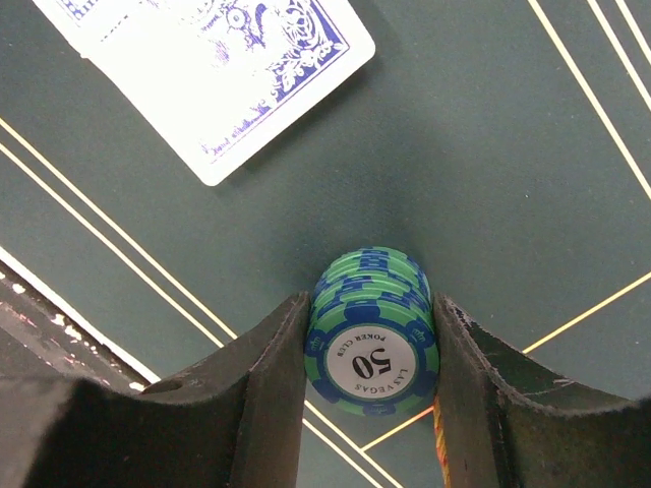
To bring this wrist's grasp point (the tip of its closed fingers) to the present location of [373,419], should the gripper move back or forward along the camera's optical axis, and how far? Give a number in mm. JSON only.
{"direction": "forward", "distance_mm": 37}

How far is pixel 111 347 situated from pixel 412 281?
0.126 meters

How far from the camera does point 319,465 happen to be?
0.198 m

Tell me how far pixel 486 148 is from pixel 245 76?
76 mm

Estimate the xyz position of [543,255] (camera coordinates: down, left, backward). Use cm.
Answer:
(0.4, -7.7, -14.8)

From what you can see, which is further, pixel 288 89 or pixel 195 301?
pixel 195 301

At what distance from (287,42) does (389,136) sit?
0.138ft

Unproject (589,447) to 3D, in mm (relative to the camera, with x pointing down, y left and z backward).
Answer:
(22, -28, -43)

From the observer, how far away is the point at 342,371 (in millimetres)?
128

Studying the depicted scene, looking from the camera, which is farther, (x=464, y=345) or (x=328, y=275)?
(x=328, y=275)

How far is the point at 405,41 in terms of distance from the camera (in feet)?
0.426

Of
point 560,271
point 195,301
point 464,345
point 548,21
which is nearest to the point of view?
point 464,345

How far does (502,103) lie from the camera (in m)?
0.132

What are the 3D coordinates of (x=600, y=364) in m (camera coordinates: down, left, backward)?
(0.047, -0.108, -0.161)

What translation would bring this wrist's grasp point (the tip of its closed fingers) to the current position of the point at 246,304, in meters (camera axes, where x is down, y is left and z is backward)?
(-0.005, 0.045, -0.024)

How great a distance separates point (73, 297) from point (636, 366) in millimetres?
221

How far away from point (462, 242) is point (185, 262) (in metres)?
0.100

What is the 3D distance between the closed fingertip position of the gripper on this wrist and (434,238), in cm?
3.8

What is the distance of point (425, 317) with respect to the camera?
0.126 meters

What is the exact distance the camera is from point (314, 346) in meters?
0.127

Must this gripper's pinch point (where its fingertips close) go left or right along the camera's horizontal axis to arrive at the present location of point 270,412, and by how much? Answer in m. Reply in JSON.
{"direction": "left", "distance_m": 0.026}

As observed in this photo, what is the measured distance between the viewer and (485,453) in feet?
0.244

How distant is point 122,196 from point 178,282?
0.036 m

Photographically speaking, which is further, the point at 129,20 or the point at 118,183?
the point at 118,183

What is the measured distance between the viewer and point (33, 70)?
149mm

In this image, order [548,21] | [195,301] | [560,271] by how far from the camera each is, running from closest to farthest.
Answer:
[548,21] → [560,271] → [195,301]

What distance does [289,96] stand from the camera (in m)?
0.123
